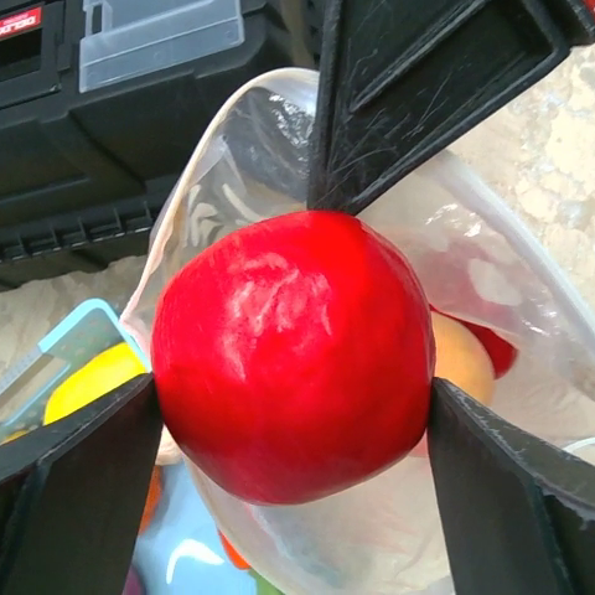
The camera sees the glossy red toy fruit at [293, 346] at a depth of 12 cm.
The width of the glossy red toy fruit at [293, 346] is 7 cm.
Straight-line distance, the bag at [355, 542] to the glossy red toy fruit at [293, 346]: 33 cm.
